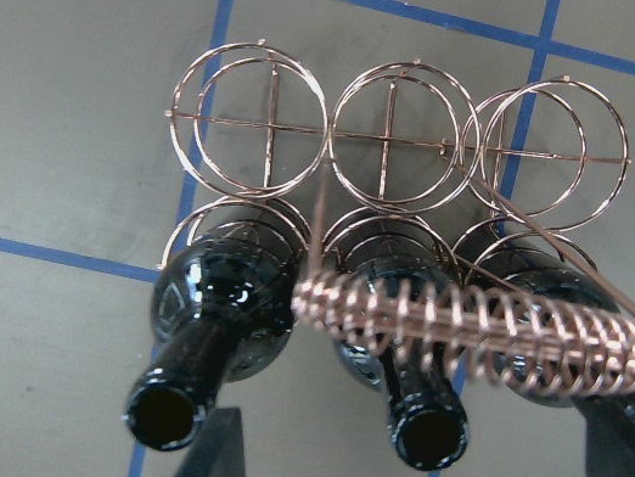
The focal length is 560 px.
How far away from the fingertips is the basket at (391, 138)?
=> 0.303 m
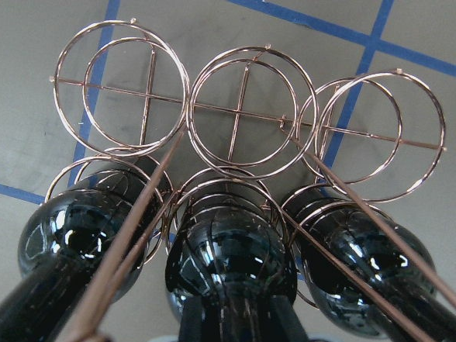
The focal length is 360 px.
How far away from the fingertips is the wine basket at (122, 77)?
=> 0.259 m
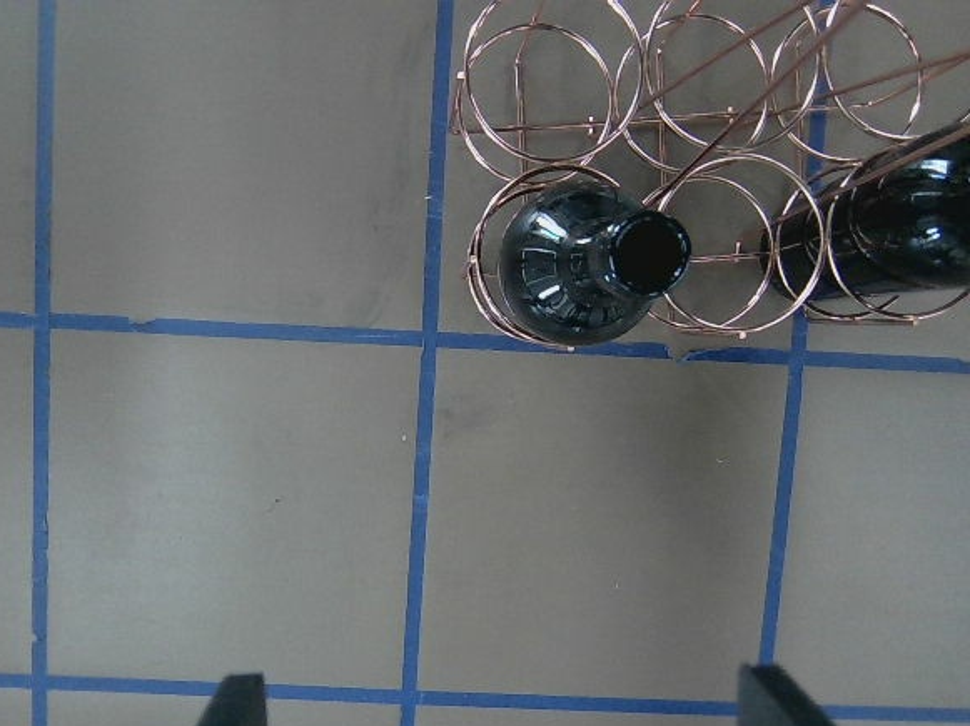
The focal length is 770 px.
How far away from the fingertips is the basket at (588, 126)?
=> 0.399 m
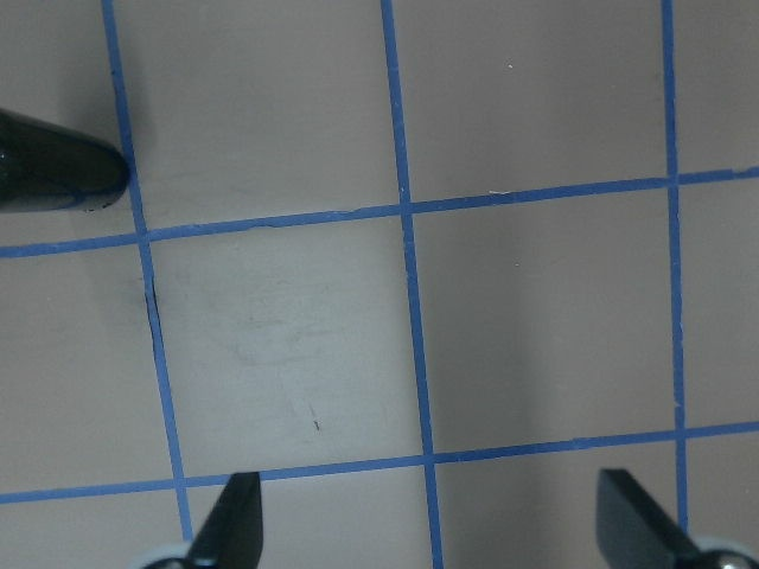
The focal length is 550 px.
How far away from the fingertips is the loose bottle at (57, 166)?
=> 0.362 m
